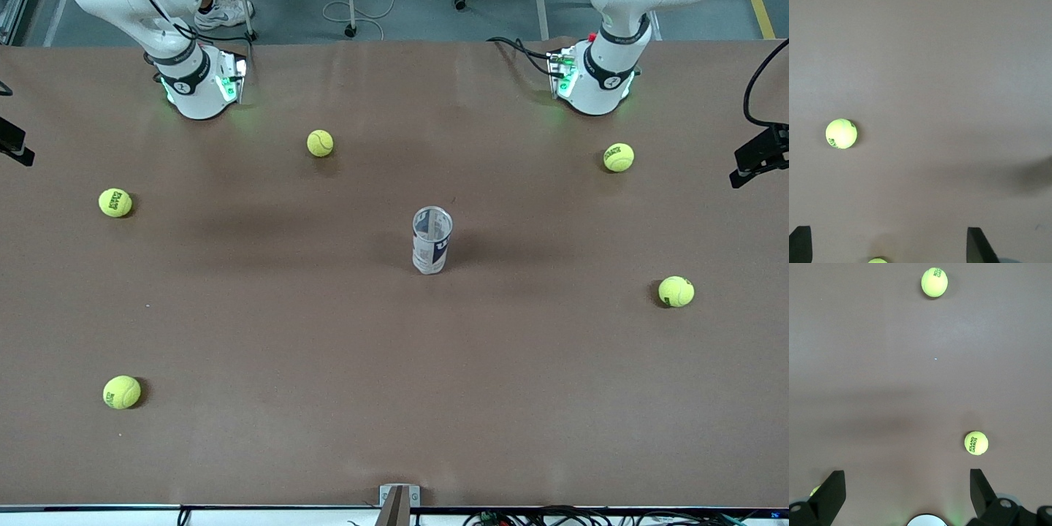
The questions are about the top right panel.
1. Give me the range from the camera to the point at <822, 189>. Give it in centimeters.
About 63.1 centimeters.
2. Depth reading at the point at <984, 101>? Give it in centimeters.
About 64.1 centimeters.
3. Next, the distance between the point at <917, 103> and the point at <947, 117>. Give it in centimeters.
About 7.9 centimeters.
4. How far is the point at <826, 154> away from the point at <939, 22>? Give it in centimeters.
About 40.5 centimeters.
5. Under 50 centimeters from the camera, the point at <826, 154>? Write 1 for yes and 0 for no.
0
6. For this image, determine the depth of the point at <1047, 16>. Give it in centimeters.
About 63.2 centimeters.
